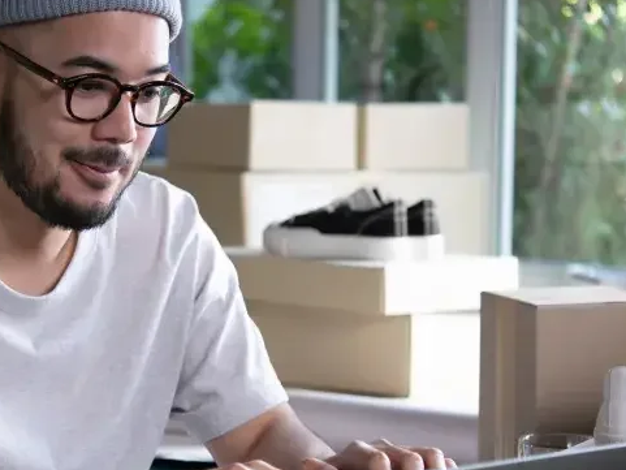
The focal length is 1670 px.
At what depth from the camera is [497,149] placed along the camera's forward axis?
11.6ft

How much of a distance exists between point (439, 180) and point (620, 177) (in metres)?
0.35

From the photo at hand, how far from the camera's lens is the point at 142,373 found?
1.98 metres

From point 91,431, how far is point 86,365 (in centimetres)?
8

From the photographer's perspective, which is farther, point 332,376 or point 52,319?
point 332,376

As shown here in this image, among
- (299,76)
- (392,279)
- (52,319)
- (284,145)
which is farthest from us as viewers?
(299,76)

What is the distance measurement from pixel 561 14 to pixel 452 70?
0.31m

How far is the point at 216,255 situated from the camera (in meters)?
2.08

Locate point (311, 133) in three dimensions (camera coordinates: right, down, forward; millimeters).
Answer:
(-3, -196, 3246)

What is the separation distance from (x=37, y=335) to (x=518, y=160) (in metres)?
1.85

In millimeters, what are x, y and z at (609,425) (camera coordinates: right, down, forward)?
(292, 188, 1669)

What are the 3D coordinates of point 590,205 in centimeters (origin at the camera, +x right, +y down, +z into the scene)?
(55, -6, 340)

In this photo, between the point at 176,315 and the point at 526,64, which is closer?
the point at 176,315

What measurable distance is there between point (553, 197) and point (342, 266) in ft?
2.80

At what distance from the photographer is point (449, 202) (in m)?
3.37

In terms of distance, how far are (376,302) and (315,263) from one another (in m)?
0.14

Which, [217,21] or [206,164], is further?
[217,21]

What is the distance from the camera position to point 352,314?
280cm

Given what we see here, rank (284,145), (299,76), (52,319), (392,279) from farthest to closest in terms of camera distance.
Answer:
(299,76), (284,145), (392,279), (52,319)

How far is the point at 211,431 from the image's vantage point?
205 cm

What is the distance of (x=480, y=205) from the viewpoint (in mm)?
3422

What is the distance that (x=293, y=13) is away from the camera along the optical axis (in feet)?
13.1

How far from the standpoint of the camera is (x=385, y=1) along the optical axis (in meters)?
3.79
